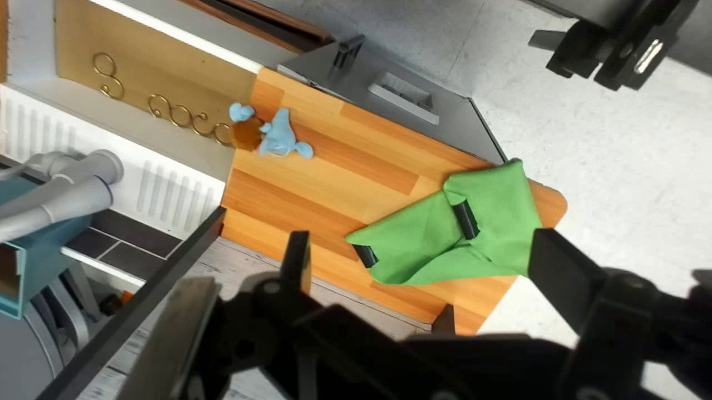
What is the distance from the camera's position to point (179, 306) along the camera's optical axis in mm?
103

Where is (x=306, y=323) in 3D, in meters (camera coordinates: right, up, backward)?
(-0.011, -0.027, -0.091)

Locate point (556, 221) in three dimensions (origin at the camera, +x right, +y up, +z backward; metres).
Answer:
(0.239, -0.024, -0.490)

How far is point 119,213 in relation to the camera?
0.641 m

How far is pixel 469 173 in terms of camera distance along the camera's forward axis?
0.479 meters

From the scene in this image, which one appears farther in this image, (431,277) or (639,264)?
(639,264)

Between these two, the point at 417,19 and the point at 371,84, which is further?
the point at 417,19

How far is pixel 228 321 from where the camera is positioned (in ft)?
0.354

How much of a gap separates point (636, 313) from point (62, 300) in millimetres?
1229

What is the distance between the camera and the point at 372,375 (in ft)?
0.245

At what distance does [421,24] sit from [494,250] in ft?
2.403

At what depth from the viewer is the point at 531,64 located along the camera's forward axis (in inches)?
40.30

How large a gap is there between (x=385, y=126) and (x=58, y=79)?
51.5 centimetres

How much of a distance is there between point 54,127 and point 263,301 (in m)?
0.636

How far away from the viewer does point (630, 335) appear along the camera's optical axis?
8.7cm

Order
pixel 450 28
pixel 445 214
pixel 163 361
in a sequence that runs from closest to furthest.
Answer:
1. pixel 163 361
2. pixel 445 214
3. pixel 450 28

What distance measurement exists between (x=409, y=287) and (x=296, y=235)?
1.448ft

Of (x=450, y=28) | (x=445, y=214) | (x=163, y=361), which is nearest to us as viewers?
(x=163, y=361)

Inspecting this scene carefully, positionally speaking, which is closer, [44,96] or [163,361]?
[163,361]

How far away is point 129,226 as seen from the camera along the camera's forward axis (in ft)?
2.084

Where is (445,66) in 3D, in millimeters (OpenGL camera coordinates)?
(232, 355, -1071)

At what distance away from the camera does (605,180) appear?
43.41 inches

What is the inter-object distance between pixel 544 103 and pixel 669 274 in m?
0.638
